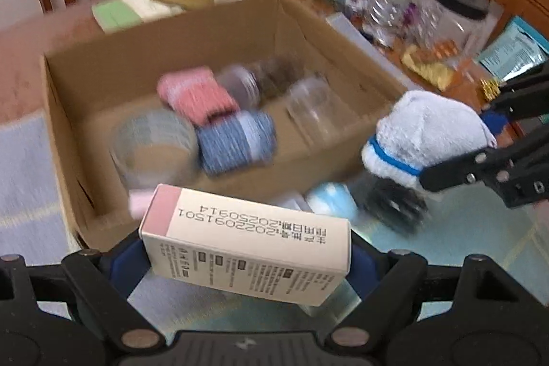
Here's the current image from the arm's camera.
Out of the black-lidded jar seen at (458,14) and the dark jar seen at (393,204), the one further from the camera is the black-lidded jar.
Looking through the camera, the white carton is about 12cm away.
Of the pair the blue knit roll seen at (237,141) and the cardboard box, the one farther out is the cardboard box.
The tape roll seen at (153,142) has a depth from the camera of 37cm.
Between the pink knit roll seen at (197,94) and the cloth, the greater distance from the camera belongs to the pink knit roll.
